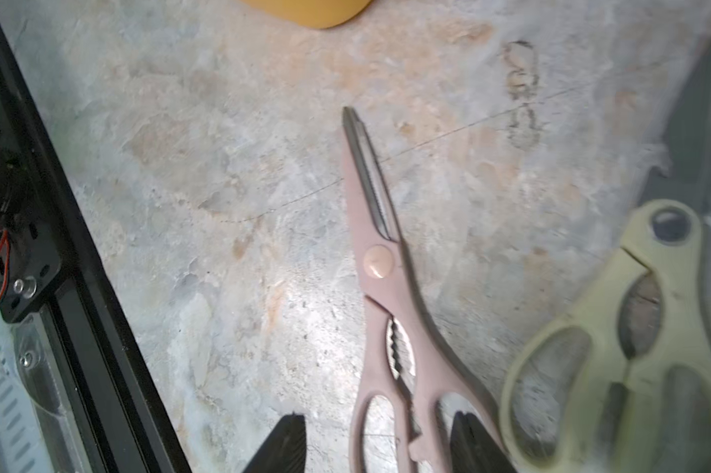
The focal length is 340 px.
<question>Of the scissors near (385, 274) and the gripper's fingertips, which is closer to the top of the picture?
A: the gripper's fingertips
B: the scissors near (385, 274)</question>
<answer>B: the scissors near (385, 274)</answer>
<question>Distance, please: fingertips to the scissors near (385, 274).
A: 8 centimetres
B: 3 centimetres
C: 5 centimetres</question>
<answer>A: 8 centimetres</answer>
